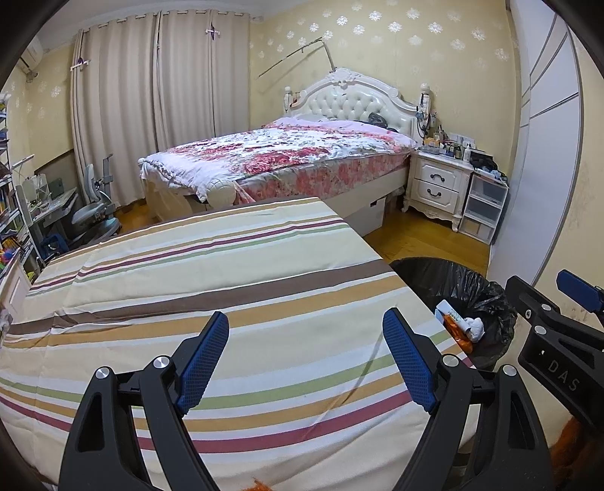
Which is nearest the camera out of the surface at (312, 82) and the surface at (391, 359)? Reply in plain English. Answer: The surface at (312, 82) and the surface at (391, 359) differ in depth, and the closer of them is the surface at (391, 359).
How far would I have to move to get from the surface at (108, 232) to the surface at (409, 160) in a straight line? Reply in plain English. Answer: The surface at (409, 160) lies at a distance from the surface at (108, 232) of about 2.78 metres.
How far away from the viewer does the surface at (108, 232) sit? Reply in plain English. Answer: Seen from the camera, the surface at (108, 232) lies at a depth of 1.61 metres.
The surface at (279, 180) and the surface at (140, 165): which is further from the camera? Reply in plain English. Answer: From the camera's viewpoint, the farther of the surface at (279, 180) and the surface at (140, 165) is the surface at (140, 165).
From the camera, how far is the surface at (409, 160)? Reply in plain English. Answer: The depth of the surface at (409, 160) is 1.65 metres.
